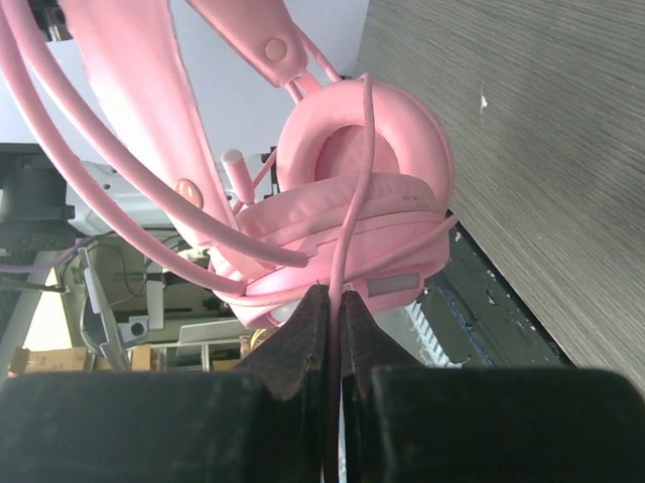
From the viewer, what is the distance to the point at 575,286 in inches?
10.66

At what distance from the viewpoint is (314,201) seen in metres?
0.166

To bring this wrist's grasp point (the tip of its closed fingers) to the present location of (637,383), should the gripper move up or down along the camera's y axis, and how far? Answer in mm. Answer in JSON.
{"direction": "down", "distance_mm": 59}

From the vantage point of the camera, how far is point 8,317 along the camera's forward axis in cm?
418.8

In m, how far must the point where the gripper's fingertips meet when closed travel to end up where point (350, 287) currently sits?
0.013

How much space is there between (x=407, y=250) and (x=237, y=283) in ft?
0.216

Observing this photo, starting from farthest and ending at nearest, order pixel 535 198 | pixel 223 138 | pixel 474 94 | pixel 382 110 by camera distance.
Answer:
pixel 223 138, pixel 474 94, pixel 535 198, pixel 382 110

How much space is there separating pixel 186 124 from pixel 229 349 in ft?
13.962

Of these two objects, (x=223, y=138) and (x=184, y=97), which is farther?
(x=223, y=138)

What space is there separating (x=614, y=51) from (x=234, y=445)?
0.303 m

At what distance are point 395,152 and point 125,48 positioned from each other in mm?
133

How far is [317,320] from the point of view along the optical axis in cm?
10.9

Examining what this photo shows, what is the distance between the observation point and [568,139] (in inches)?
10.85

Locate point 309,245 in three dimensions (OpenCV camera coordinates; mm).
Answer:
(-4, 1, 163)

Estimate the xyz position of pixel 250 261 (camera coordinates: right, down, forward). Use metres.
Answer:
(-0.027, 0.007, 0.166)

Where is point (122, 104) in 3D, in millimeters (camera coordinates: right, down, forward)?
(-64, -44, 143)

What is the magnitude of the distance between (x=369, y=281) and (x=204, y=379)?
0.133 m

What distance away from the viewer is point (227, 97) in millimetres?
705

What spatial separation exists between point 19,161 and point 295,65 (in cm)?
32.4

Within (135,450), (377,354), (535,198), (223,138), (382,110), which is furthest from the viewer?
(223,138)

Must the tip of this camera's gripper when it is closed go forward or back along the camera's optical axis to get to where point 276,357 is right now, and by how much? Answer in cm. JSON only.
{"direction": "back", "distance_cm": 6.3}

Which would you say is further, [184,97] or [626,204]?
[626,204]

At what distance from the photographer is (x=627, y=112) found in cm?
23.7

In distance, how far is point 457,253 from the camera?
0.394m

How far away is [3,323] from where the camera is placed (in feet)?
13.493

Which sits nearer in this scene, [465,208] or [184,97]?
[184,97]

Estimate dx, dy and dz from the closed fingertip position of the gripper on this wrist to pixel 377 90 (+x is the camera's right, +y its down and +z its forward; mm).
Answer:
(24, -98, 74)
